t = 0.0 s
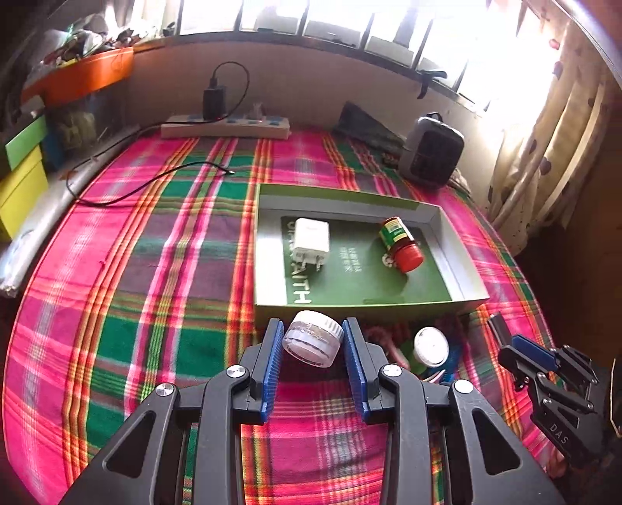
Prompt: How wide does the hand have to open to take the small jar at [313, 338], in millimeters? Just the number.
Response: 26

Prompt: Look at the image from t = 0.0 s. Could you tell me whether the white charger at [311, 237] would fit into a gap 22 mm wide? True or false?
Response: False.

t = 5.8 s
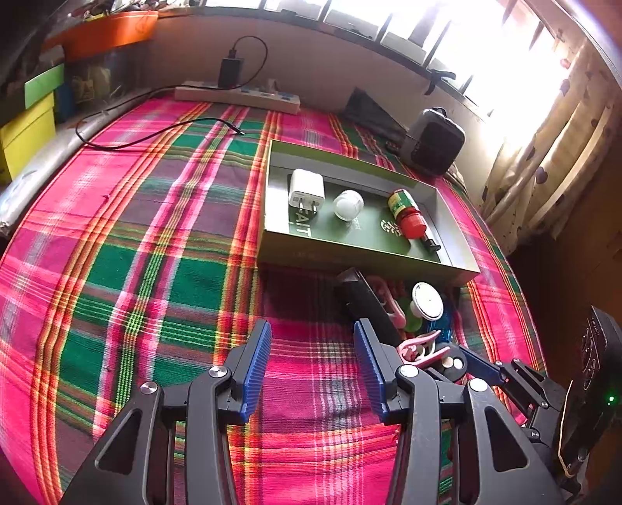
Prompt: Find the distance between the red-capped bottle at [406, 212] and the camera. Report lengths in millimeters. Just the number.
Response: 249

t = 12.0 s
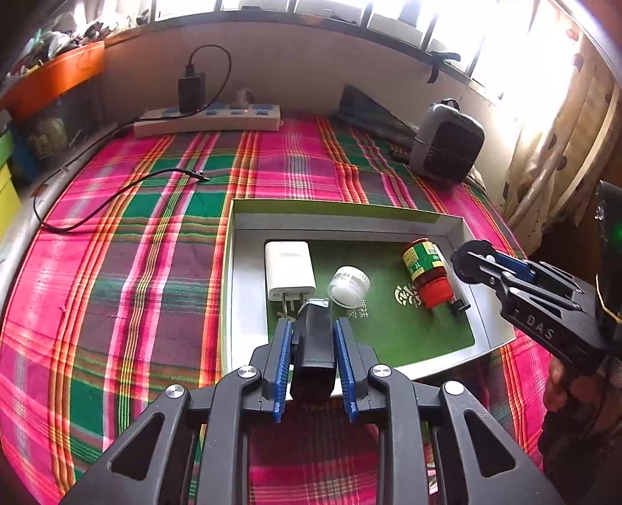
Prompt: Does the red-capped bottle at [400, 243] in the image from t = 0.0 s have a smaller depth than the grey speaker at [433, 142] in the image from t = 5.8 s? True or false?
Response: True.

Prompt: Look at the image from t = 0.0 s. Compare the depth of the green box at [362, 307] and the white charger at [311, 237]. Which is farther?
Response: white charger

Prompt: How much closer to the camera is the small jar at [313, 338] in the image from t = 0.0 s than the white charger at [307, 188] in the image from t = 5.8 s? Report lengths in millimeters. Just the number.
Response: 117

